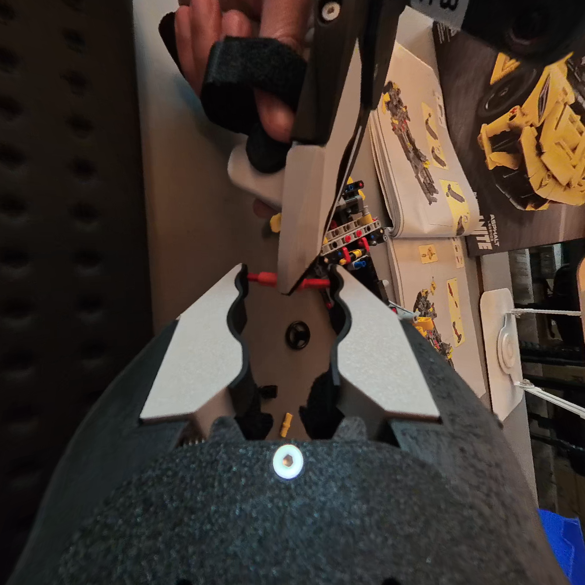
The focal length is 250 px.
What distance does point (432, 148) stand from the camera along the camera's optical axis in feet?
1.168

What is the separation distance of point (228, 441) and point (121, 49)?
0.199m

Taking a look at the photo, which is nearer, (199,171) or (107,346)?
(107,346)

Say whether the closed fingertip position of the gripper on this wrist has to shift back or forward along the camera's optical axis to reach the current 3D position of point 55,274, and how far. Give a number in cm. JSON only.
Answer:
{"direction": "back", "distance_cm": 4.3}

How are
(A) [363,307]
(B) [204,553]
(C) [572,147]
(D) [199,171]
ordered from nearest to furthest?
(B) [204,553], (A) [363,307], (D) [199,171], (C) [572,147]

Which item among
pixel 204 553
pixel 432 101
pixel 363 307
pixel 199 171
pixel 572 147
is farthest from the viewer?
pixel 432 101

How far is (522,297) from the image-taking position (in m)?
2.653

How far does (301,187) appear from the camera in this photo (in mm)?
101

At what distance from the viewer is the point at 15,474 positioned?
98mm

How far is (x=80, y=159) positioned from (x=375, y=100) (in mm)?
157

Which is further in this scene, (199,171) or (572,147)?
(572,147)

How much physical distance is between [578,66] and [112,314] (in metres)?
0.534

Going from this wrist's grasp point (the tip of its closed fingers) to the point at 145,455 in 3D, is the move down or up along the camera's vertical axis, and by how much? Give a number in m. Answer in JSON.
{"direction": "down", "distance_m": 0.051}

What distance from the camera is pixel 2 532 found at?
3.73 inches

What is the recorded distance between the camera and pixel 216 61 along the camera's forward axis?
0.096 meters

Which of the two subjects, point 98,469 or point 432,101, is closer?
point 98,469

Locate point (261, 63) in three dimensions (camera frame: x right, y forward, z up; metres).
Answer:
(-0.012, 0.092, 0.086)

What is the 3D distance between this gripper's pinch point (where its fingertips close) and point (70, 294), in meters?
0.109

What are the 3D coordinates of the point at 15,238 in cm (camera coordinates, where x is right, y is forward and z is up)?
(-11.6, 10.3, 2.3)

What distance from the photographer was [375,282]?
213 mm

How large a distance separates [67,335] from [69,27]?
14.8 centimetres

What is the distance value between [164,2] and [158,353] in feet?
0.773

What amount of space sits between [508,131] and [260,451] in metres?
0.500

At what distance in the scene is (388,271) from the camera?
11.17 inches

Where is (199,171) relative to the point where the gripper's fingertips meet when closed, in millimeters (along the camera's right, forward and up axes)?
(-64, 17, 69)

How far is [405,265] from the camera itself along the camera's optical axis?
296mm

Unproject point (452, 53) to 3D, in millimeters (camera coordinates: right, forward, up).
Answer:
(247, 379, 369)
